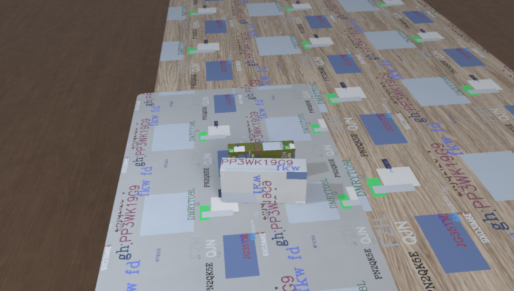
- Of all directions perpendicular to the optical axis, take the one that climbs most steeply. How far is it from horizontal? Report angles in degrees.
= 56
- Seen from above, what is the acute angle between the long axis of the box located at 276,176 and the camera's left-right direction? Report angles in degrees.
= 2
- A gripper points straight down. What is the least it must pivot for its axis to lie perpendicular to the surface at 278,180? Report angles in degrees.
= 90
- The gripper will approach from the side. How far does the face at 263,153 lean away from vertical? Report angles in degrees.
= 0
